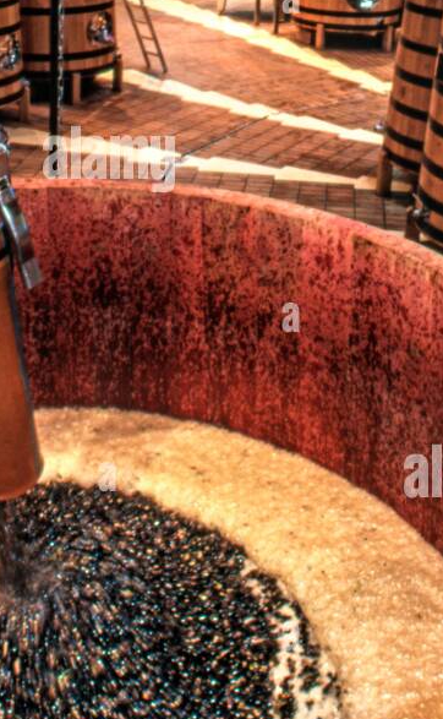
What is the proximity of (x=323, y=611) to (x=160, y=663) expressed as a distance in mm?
366

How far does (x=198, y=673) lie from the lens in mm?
2225

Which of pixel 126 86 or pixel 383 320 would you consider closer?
pixel 383 320

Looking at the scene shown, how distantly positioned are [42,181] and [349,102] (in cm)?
576

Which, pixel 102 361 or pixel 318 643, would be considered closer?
pixel 318 643

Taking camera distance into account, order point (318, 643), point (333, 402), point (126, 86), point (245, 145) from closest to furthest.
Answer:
point (318, 643) < point (333, 402) < point (245, 145) < point (126, 86)

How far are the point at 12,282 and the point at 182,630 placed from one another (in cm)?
82

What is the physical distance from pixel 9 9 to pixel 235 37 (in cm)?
435

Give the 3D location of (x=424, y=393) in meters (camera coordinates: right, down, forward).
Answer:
(0.45, 0.07, 2.49)

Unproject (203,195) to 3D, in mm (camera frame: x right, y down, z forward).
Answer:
(-45, -423, 2738)

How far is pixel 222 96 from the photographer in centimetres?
811

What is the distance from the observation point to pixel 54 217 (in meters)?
2.80

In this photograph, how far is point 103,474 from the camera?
9.08ft

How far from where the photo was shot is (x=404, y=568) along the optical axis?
2.47 meters

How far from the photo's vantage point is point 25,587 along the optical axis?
2.36m

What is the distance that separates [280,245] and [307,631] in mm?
908

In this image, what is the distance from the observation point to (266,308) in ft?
9.15

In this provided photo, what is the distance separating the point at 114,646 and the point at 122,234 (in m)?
1.07

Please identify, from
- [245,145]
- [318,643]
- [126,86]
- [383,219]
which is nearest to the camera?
[318,643]

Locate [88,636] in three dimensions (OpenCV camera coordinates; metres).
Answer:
(-0.27, 0.56, 2.26)

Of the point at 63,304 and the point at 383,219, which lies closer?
the point at 63,304

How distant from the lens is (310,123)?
748 cm

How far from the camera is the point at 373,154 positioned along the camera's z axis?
683 cm
